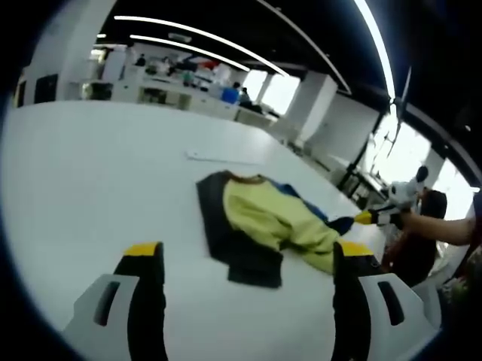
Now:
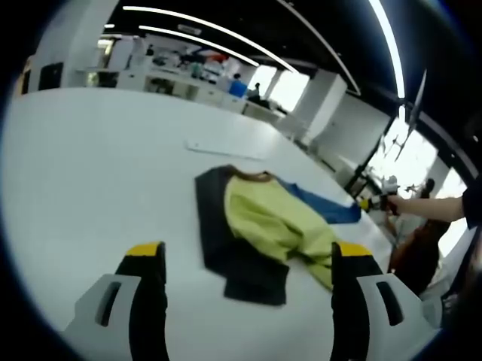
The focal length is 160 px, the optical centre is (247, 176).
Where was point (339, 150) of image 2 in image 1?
[332, 149]
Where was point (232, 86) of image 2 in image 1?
[224, 93]
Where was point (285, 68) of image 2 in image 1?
[276, 72]
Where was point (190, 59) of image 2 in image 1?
[181, 66]
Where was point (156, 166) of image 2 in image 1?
[161, 174]
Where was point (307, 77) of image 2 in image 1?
[298, 79]
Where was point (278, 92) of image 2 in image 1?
[269, 95]
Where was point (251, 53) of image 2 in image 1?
[241, 59]
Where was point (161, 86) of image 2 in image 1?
[154, 96]
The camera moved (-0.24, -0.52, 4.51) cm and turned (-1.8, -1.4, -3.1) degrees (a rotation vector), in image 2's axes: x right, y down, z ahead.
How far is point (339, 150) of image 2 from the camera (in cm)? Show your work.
Match in image 1: (332, 149)
Lens distortion: too large to triangulate
Estimated depth ≈ 392.6 cm
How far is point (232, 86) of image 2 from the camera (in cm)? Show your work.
Match in image 1: (224, 93)
Lens distortion: too large to triangulate
Estimated depth ≈ 228.7 cm
